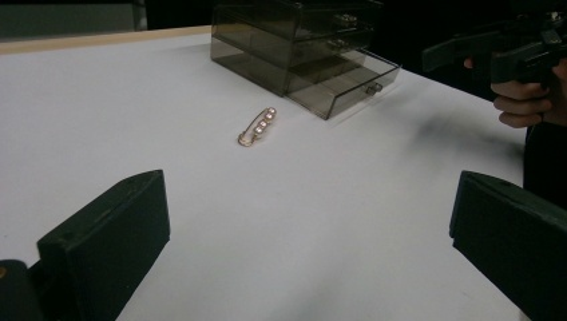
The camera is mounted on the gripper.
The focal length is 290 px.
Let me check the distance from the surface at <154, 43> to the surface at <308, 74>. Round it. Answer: A straight line from the surface at <154, 43> to the surface at <308, 74> would be 9 inches long.
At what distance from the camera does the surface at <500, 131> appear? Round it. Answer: In camera coordinates, the surface at <500, 131> has a depth of 16 inches.
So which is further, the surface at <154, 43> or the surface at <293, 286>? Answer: Of the surface at <154, 43> and the surface at <293, 286>, the one with the larger depth is the surface at <154, 43>.
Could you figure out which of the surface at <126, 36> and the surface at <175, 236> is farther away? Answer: Of the surface at <126, 36> and the surface at <175, 236>, the one with the larger depth is the surface at <126, 36>.
